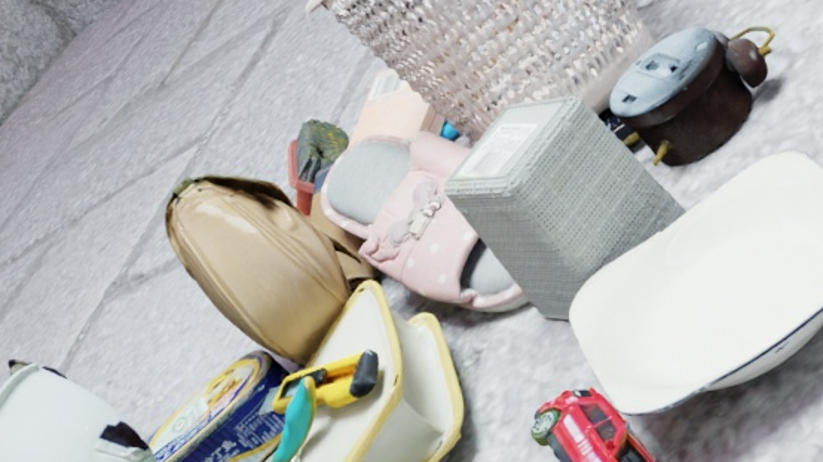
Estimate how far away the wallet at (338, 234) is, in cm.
112.2
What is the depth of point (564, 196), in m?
0.787
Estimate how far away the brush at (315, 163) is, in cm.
130.6
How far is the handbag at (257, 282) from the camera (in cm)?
100.1
